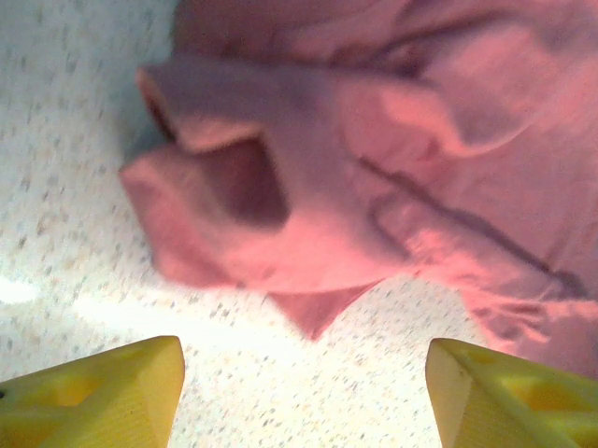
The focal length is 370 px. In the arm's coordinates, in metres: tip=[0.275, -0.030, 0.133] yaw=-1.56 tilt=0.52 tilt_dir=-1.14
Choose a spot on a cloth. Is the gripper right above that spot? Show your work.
Cloth: at (360, 142)
Going straight down, the gripper lands at: (223, 259)
Gap right in the picture ≈ 0.091 m
Gap up in the picture ≈ 0.046 m
Picture right, in the arm's axes = (cos(yaw), sin(yaw)) = (cos(-1.56), sin(-1.56)) = (0.011, -1.000)
Picture up, in the arm's axes = (-sin(yaw), cos(yaw)) = (1.000, 0.011)
Move = gap right × picture right + gap up × picture up = 0.091 × (0.011, -1.000) + 0.046 × (1.000, 0.011) = (0.047, -0.090) m
Goal = tip + move = (0.275, -0.030) + (0.047, -0.090) = (0.322, -0.120) m
Distance to move = √(0.047² + (-0.090)²) = 0.102 m
Lined up (within 0.02 m)? 0.102 ≥ 0.02, so no
